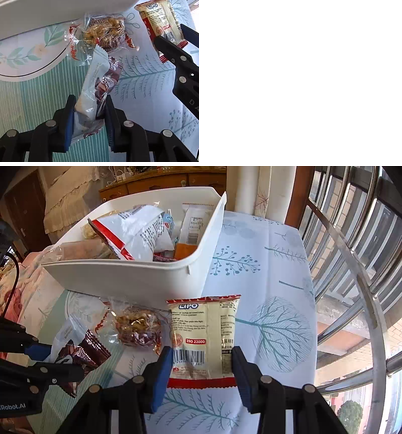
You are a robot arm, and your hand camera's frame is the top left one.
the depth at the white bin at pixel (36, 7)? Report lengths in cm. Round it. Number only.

9

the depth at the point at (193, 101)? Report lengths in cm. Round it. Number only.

7

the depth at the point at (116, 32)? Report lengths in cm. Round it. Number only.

13

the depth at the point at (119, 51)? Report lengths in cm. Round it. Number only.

17

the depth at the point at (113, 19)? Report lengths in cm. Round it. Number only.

13

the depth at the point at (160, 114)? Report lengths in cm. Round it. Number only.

18

